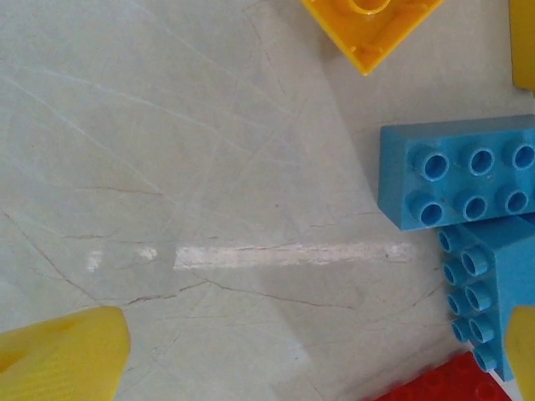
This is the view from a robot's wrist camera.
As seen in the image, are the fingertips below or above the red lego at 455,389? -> Above.
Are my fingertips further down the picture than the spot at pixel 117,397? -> No.
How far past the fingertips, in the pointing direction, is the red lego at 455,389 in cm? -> Approximately 4.3 centimeters.
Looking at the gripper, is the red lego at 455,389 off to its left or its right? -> Right.
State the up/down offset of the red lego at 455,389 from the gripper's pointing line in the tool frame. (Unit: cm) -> Down 8.4 centimeters.
